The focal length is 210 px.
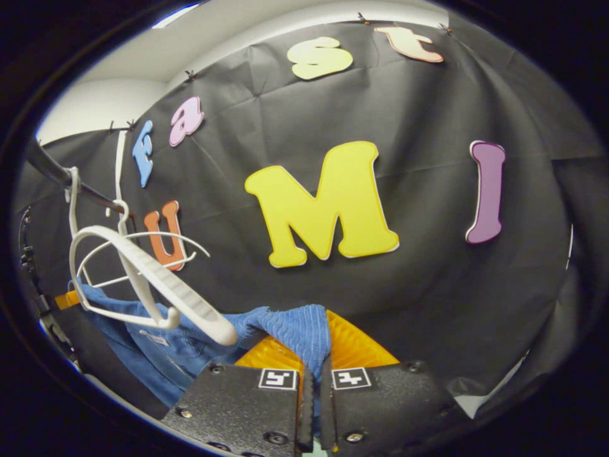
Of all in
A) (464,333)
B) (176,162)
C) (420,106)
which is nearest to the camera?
(420,106)

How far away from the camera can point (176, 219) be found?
0.661m

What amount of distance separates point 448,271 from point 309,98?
0.642 m

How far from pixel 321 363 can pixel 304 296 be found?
19.05 inches

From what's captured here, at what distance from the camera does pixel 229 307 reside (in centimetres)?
63.4

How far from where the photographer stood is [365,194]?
0.440m

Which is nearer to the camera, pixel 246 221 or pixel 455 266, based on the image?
pixel 455 266

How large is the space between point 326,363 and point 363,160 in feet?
1.466

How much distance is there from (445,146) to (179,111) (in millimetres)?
976

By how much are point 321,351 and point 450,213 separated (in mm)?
460

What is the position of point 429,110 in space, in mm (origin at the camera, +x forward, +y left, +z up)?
(351, -305, 338)

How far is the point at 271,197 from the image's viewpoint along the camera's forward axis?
518 millimetres

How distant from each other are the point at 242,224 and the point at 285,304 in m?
0.296

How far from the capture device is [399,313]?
471 mm

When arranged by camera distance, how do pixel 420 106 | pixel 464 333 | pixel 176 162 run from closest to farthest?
pixel 420 106 < pixel 464 333 < pixel 176 162

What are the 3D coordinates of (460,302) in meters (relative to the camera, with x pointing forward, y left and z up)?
(0.415, -0.444, -0.238)

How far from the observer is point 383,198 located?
1.417 ft

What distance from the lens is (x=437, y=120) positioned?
35.0cm

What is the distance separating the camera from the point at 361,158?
0.427 meters

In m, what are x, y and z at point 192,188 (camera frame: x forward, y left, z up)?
(0.618, 0.391, 0.158)

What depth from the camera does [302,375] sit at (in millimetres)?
67

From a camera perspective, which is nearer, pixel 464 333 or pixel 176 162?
pixel 464 333

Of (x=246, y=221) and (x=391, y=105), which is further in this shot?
(x=246, y=221)
